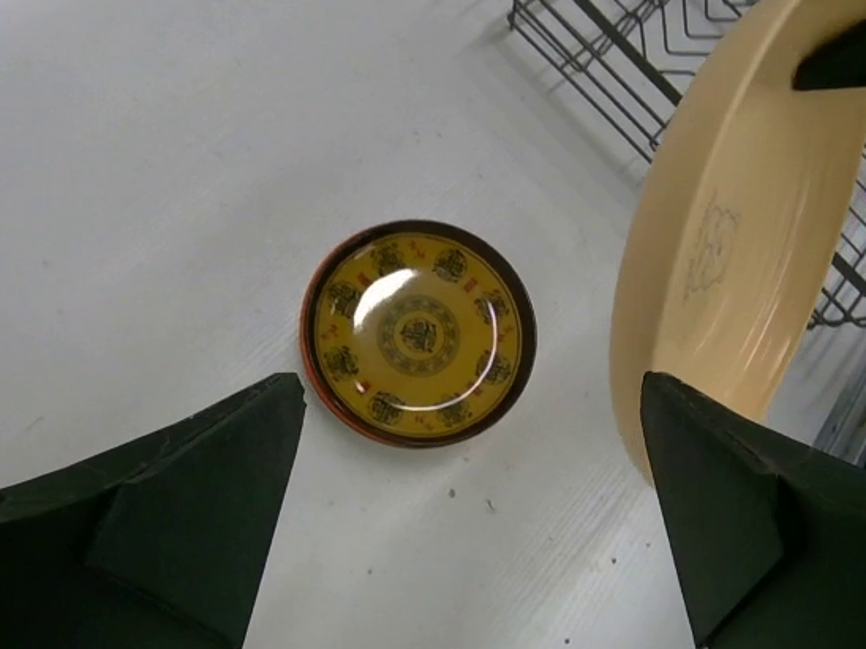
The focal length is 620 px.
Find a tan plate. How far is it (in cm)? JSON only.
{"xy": [751, 176], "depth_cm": 26.2}
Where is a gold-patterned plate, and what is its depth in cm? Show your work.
Pixel: (417, 321)
Edge pixels: (301, 334), (534, 334)
Size in pixels = 534 - 301 = 233 px
Real size: about 15.2 cm
Distance = focal length * real size / size in pixels = 620 * 15.2 / 233 = 40.4 cm
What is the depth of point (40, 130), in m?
0.402
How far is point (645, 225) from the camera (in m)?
0.171
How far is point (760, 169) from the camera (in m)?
0.265
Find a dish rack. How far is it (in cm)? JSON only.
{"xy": [625, 10], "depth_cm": 57.6}
